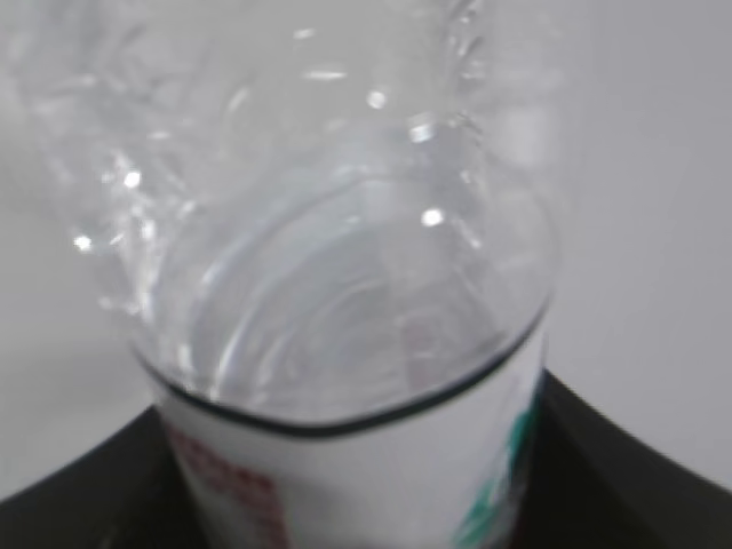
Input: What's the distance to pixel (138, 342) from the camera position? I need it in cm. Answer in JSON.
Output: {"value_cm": 22.5}
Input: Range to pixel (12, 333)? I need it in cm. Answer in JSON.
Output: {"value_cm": 19.2}
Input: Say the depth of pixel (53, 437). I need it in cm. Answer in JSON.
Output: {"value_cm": 21.1}
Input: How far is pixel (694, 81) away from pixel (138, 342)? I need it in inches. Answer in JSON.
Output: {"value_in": 11.4}
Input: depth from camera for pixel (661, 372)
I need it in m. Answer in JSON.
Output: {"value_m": 0.282}
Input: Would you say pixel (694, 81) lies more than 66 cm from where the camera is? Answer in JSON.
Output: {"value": false}
